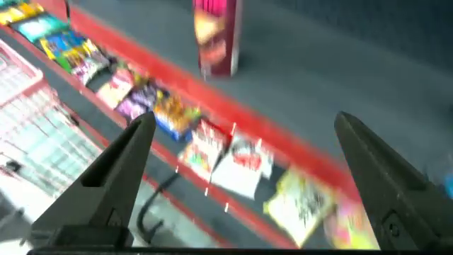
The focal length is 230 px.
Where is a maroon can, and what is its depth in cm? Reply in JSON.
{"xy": [217, 13], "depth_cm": 25.9}
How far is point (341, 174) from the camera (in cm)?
29.0
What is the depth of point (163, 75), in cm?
40.4
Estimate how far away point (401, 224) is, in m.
0.076
